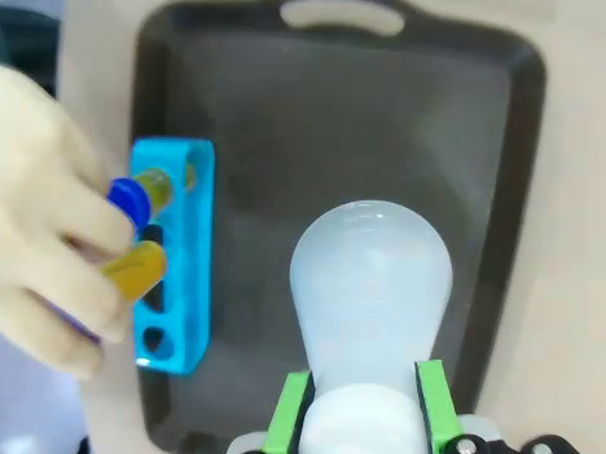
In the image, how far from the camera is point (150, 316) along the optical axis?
32.1cm

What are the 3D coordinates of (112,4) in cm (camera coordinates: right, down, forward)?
(-15.4, -18.1, 33.0)

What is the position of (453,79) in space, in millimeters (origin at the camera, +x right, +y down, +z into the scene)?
(105, -106, 311)

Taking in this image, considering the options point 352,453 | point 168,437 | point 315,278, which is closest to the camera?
point 352,453

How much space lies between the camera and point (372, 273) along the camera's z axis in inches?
7.49

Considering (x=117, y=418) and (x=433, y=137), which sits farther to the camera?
(x=117, y=418)

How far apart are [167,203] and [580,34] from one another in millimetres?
322

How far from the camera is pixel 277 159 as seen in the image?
1.116 feet

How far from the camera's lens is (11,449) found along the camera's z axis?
176.5 cm

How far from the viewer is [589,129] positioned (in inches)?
12.13

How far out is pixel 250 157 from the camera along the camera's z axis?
34.2 cm

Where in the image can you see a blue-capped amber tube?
(136, 268)

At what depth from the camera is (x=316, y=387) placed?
144 millimetres

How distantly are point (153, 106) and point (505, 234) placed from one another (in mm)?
272

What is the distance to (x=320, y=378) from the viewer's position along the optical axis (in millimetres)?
148

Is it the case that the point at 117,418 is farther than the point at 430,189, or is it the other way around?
the point at 117,418

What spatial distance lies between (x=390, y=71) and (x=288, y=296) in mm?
187

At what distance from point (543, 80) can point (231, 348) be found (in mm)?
319
